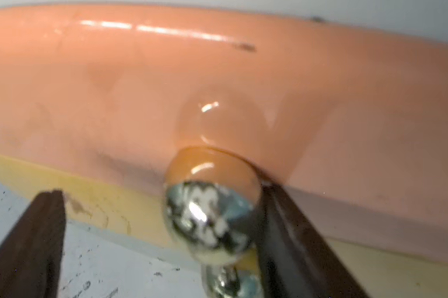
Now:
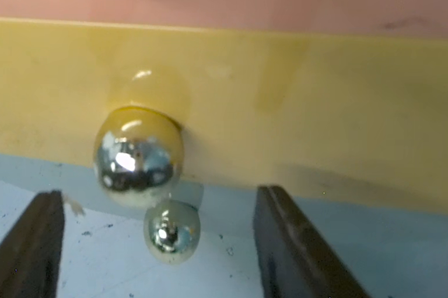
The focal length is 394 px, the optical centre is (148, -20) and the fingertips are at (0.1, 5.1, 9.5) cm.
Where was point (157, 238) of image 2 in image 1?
[216, 286]
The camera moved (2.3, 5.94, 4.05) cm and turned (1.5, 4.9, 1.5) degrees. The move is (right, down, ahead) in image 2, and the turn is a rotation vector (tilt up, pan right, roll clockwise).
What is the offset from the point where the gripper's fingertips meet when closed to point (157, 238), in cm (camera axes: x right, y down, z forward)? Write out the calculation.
In image 1: (216, 286)
Lens distortion: small, but non-square pixels can throw off triangulation
Depth by eye ≈ 15.5 cm
Right of the camera ≈ 0.3 cm
Down from the camera ≈ 9.5 cm
Offset = (right, down, depth) − fingertips = (0.3, 9.5, 15.5) − (0.1, 5.1, 9.5) = (0.2, 4.4, 6.0) cm
Would the fingertips close on that exact spot? no
